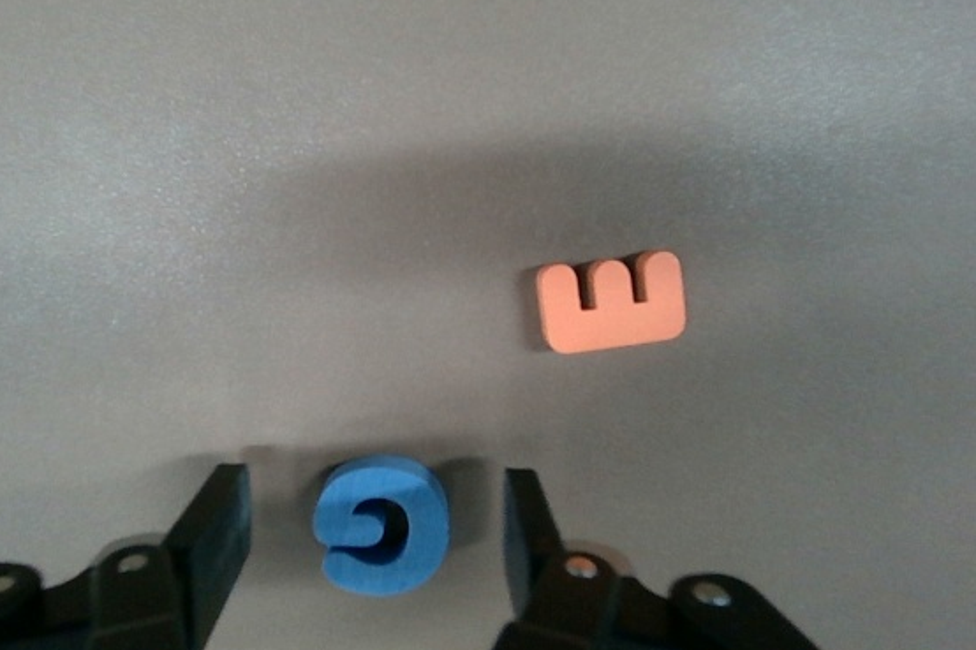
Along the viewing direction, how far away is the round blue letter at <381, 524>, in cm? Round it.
About 16 cm from the camera.
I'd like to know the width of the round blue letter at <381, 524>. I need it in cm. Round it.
About 3 cm.
